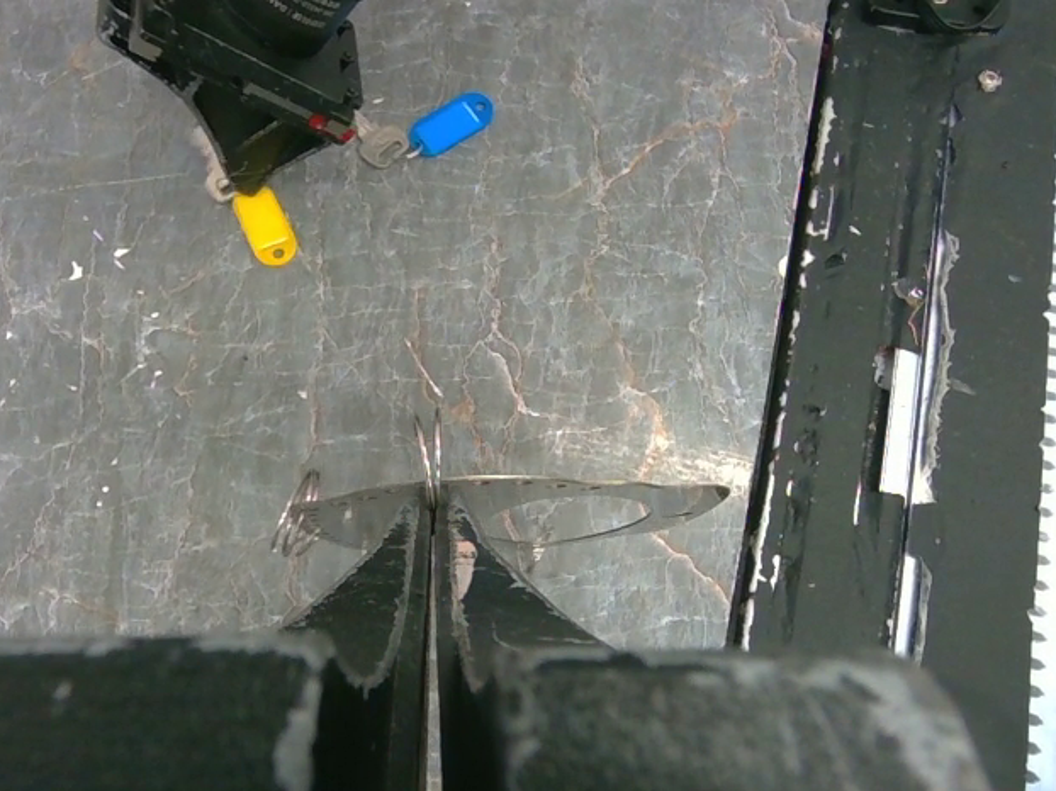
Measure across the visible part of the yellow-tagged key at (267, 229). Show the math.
Physical span: about 3.8 cm
Edges: (250, 195), (284, 263)
Span in the image = sqrt((284 - 250)^2 + (263 - 195)^2) = 76 px
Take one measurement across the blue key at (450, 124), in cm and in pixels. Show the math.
Physical span: about 4.9 cm
Edges: (411, 147), (490, 102)
Span in the image = sqrt((490 - 411)^2 + (147 - 102)^2) = 91 px
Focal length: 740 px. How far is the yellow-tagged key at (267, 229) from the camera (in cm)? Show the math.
Distance from the camera = focal length * physical span / span in the image = 740 * 3.8 / 76 = 37.0 cm
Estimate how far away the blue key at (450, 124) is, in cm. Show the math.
Distance from the camera = focal length * physical span / span in the image = 740 * 4.9 / 91 = 39.8 cm
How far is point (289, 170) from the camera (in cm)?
38.7
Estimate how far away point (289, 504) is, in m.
0.339
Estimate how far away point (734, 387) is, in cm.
34.1
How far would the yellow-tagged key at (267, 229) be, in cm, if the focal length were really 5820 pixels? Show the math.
Distance from the camera = focal length * physical span / span in the image = 5820 * 3.8 / 76 = 291.0 cm
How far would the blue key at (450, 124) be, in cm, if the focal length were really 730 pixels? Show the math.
Distance from the camera = focal length * physical span / span in the image = 730 * 4.9 / 91 = 39.3 cm
